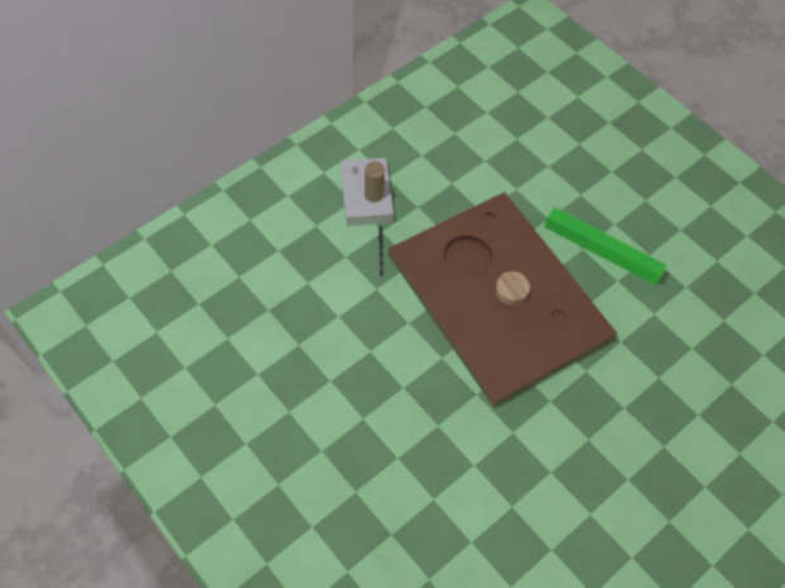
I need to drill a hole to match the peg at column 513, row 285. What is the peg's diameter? About 3.0 cm
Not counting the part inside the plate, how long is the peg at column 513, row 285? About 0.9 cm
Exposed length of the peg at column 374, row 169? About 4.0 cm
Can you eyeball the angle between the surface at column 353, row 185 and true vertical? About 90°
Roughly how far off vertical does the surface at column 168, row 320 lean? About 90°
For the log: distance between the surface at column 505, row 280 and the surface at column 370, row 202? About 15.3 cm
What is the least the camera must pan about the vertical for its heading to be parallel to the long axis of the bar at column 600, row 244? About 62°
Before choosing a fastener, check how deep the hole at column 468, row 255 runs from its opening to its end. About 0.9 cm
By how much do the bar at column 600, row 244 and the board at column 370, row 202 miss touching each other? About 14.8 cm
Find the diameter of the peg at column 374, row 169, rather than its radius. About 1.9 cm
